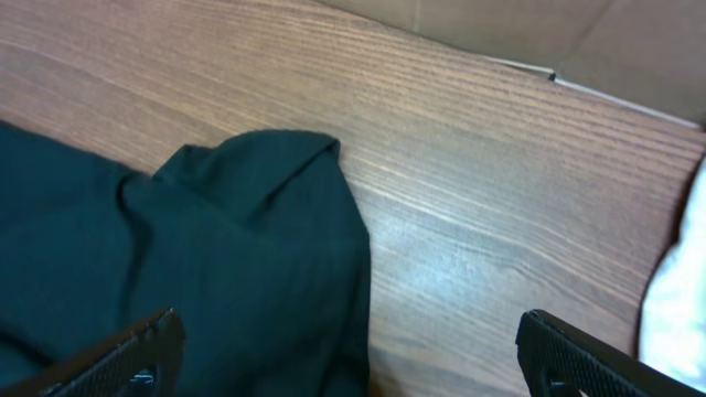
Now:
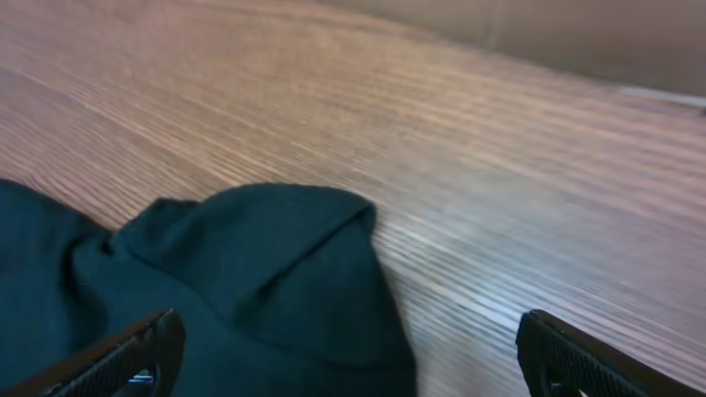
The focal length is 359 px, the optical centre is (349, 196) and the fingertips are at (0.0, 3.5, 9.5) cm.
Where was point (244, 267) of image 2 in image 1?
[254, 185]
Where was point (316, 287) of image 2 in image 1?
[303, 195]
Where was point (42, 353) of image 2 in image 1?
[108, 259]
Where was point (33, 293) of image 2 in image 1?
[95, 219]
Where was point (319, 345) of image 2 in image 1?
[307, 234]
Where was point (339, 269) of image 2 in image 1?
[318, 183]
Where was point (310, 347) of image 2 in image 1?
[301, 235]
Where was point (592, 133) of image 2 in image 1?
[478, 91]
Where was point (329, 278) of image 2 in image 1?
[312, 188]
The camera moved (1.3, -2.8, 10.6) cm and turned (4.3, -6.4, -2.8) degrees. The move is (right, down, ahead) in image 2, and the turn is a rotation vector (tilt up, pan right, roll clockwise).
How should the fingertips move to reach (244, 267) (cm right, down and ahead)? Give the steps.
In image 1: (254, 185)
Lens distortion: small
With the camera's turn undone = (254, 185) rotated by (-4.3, 6.4, 2.8) degrees = (296, 208)
Parallax in y = 208 - 267 = -59 px
Pixels from centre = 208 - 196 = 12 px
Depth = (focal length × move down - pixels from centre × move ahead) / parallax = (359 × (-2.8) - 12 × 10.6) / (-59) = (-1005.2 - 127.2) / (-59) = -1132.4 / (-59) = 19.2 cm
Right of the camera = (x - centre x) × depth / focal length = (244 - 349) × 19.2 / 359 = -5.6 cm
Down from the camera = (y - centre y) × depth / focal length = (267 - 196) × 19.2 / 359 = 3.8 cm
Offset = (right, down, depth) - fingertips = (-5.6, 3.8, 19.2) - (0.0, 3.5, 9.5) = (-5.6, 0.3, 9.7) cm
Between the fingers? no
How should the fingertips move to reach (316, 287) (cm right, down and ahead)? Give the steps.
In image 1: (303, 195)
Lens distortion: small
With the camera's turn undone = (303, 195) rotated by (-4.3, 6.4, 2.8) degrees = (343, 221)
Parallax in y = 221 - 287 = -66 px
Pixels from centre = 221 - 196 = 25 px
Depth = (focal length × move down - pixels from centre × move ahead) / parallax = (359 × (-2.8) - 25 × 10.6) / (-66) = (-1005.2 - 265) / (-66) = -1270.2 / (-66) = 19.2 cm
Right of the camera = (x - centre x) × depth / focal length = (316 - 349) × 19.2 / 359 = -1.8 cm
Down from the camera = (y - centre y) × depth / focal length = (287 - 196) × 19.2 / 359 = 4.9 cm
Offset = (right, down, depth) - fingertips = (-1.8, 4.9, 19.2) - (0.0, 3.5, 9.5) = (-1.8, 1.4, 9.7) cm
Between the fingers? no
